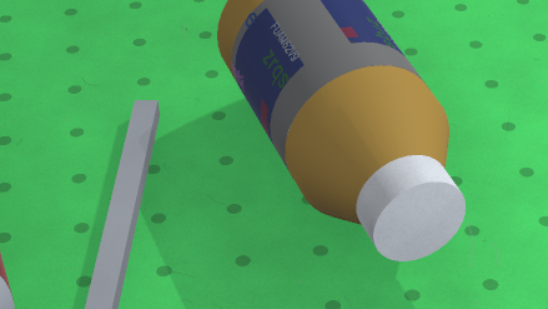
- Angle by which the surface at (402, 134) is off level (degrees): 32 degrees
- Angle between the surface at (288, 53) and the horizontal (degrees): 36 degrees
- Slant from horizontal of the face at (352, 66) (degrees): 4 degrees
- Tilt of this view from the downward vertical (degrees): 50 degrees
